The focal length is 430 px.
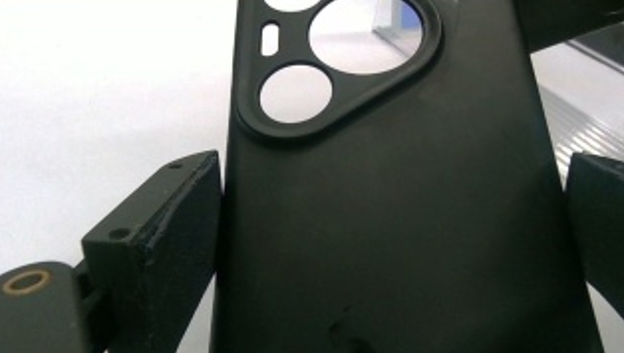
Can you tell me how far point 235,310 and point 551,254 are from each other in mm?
64

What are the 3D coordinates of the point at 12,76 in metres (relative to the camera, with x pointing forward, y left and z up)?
(0.250, 0.164, 0.055)

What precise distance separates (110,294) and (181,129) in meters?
0.179

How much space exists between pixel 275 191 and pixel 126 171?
0.455ft

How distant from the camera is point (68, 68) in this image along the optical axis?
26.3 cm

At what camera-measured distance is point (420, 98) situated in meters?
0.097

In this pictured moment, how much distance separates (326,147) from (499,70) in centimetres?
4.4

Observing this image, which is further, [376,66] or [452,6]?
[376,66]

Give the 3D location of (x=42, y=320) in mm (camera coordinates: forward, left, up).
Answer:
(58, 34, -18)

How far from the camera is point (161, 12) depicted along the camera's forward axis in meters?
0.336

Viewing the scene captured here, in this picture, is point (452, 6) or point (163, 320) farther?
point (452, 6)

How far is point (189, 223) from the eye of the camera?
0.082 meters

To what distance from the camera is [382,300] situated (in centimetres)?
8.4

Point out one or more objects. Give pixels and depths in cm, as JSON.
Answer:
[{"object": "case", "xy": [394, 179], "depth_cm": 9.1}]

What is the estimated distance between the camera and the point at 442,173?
0.090 metres

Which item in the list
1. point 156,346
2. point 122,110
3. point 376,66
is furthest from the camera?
point 376,66

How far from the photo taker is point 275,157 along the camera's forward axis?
9.6cm

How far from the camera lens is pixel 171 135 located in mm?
233
